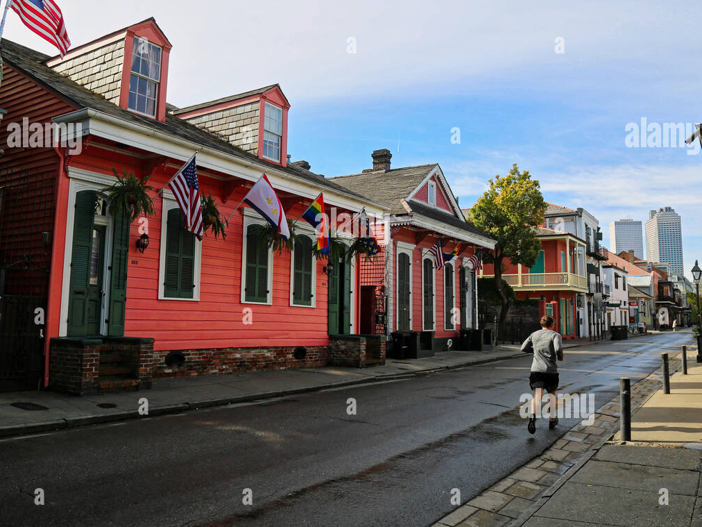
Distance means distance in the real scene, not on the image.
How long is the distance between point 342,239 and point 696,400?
1091cm

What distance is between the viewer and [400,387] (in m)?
13.5

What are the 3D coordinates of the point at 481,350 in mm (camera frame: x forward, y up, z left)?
(25863, -4002, -5995)

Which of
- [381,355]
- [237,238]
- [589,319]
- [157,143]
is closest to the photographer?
[157,143]

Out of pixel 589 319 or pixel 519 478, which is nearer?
pixel 519 478

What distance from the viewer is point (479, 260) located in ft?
90.5

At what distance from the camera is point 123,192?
36.8ft

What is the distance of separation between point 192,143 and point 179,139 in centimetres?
33

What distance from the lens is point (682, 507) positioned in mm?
4940

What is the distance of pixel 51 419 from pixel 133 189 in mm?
4867

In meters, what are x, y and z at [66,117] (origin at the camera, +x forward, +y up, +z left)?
(10.79, 2.79, 5.44)

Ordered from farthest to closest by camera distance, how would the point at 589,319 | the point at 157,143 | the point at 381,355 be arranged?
1. the point at 589,319
2. the point at 381,355
3. the point at 157,143

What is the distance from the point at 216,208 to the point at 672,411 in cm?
1040

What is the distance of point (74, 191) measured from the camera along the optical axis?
36.5 ft

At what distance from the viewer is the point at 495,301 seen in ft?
129

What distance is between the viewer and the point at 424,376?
16.3 meters

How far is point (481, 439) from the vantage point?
7.93 metres

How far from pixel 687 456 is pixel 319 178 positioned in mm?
16994

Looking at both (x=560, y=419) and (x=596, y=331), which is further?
(x=596, y=331)

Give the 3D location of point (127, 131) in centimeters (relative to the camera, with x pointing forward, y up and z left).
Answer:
(1124, 263, 447)

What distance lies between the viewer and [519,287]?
44.1 meters

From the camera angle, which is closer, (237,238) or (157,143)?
(157,143)

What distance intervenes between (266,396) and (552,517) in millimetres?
7407
